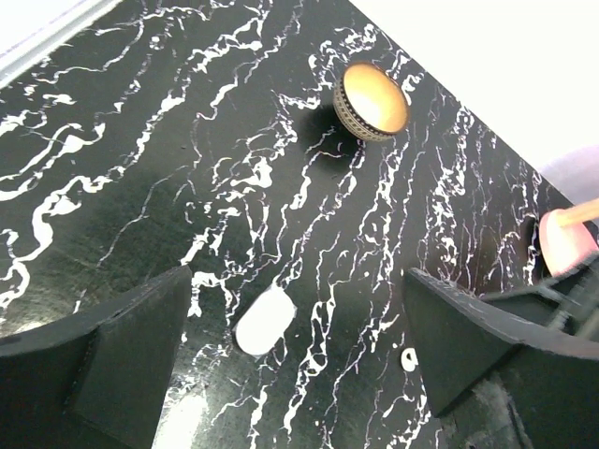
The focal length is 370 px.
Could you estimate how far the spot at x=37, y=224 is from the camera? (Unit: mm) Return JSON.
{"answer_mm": 299}

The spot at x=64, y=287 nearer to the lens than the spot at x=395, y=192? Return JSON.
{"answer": true}

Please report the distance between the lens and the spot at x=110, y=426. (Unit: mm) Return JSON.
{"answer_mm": 87}

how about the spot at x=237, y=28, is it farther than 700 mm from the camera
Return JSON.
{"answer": false}

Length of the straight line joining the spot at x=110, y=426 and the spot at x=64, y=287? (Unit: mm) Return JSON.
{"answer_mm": 253}

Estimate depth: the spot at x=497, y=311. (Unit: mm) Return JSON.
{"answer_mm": 95}

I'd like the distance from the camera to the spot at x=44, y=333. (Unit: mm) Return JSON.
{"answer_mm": 77}

